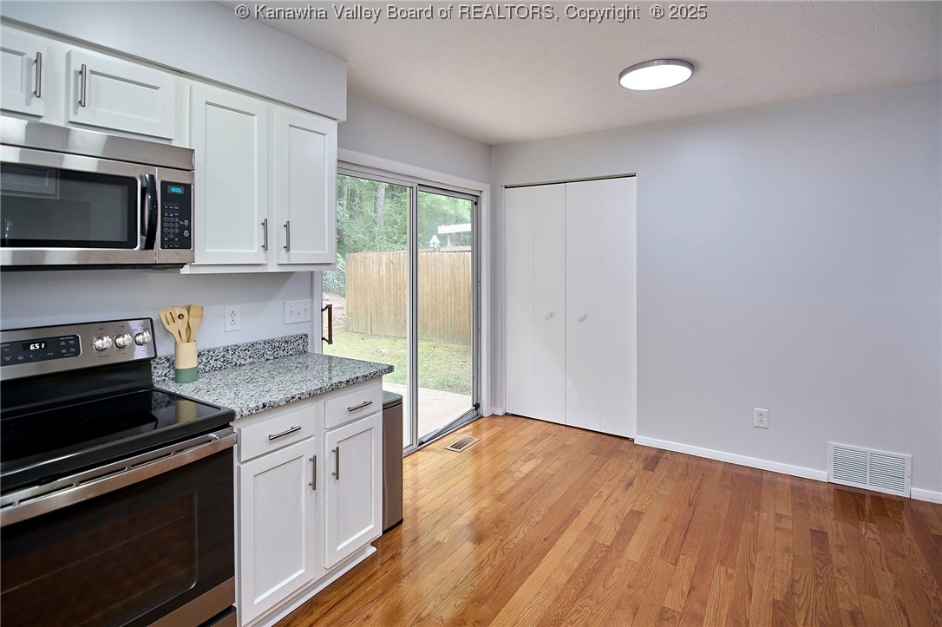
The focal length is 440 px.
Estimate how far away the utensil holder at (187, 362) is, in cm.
189.0
